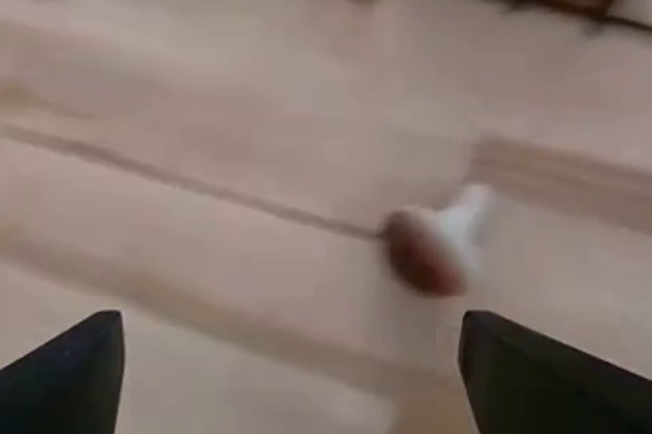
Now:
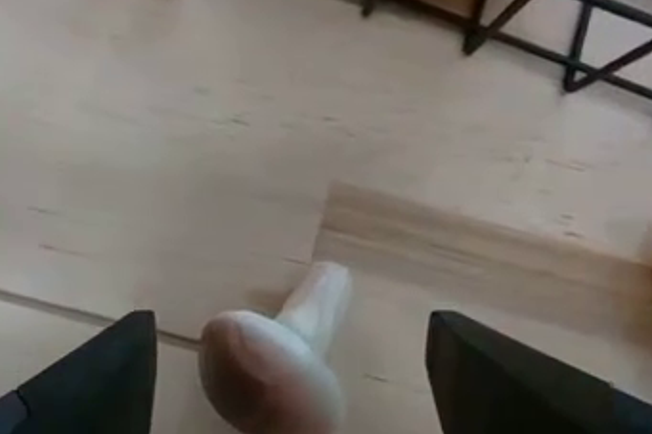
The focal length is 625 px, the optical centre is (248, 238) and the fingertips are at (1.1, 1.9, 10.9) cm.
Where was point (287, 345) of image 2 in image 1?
[440, 230]
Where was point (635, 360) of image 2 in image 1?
out of view
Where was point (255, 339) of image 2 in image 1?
[418, 223]
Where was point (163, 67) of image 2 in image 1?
[360, 57]
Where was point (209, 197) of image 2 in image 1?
[390, 140]
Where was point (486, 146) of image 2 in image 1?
[605, 102]
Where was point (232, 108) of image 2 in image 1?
[409, 82]
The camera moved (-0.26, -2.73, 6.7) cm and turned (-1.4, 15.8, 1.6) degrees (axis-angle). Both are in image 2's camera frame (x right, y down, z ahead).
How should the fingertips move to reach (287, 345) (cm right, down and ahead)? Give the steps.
Match in image 1: (440, 230)
Lens distortion: small
With the camera's turn undone = (440, 230) rotated by (1.4, -15.8, -1.6) degrees = (262, 213)
Shift in y = 213 − 345 = -132 px
Pixels from centre = 213 − 238 = -25 px
Depth = (focal length × move down − pixels from centre × move ahead) ÷ shift = (625 × (-2.73) − (-25) × 6.7) ÷ (-132) = (-1706.25 − (-167.5)) ÷ (-132) = -1538.75 ÷ (-132) = 11.7 cm
Right of the camera = (x − centre x) × depth ÷ focal length = (287 − 248) × 11.7 ÷ 625 = 0.7 cm
Down from the camera = (y − centre y) × depth ÷ focal length = (345 − 238) × 11.7 ÷ 625 = 2.0 cm
Offset = (right, down, depth) − fingertips = (0.7, 2.0, 11.7) − (1.1, 1.9, 10.9) = (-0.4, 0.1, 0.8) cm
Between the fingers? maybe
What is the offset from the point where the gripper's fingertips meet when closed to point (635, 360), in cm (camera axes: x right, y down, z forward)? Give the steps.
Match in image 1: out of view, so can't triangulate
Depth by eye ≈ 13.6 cm
Right of the camera = (x − centre x) × depth ÷ focal length = (635 − 248) × 13.6 ÷ 625 = 8.4 cm
Down from the camera = (y − centre y) × depth ÷ focal length = (360 − 238) × 13.6 ÷ 625 = 2.7 cm
Offset = (right, down, depth) − fingertips = (8.4, 2.7, 13.6) − (1.1, 1.9, 10.9) = (7.3, 0.8, 2.7) cm
Between the fingers? no
